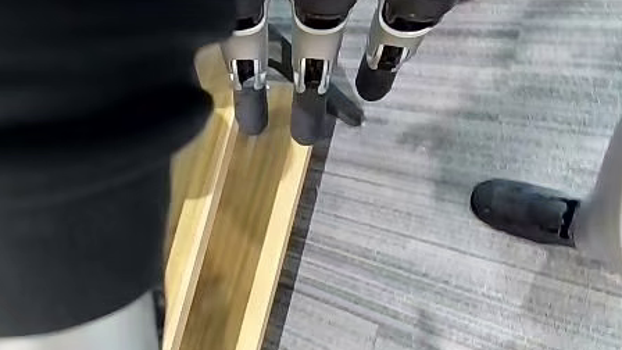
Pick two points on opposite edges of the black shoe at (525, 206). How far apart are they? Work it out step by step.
Actual size ≈ 6.2 cm
Endpoints: (519, 236), (530, 185)
Apparent size = √((530 - 519)² + (236 - 185)²) = 52 px
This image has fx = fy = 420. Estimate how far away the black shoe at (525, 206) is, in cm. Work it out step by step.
Depth = focal length × actual size / apparent size = 420 × 6.2 / 52 = 50.1 cm
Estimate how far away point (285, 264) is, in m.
0.65
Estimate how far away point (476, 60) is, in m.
0.56
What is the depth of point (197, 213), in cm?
40.3
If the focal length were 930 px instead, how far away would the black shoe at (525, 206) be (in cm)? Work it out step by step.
Depth = focal length × actual size / apparent size = 930 × 6.2 / 52 = 110.9 cm
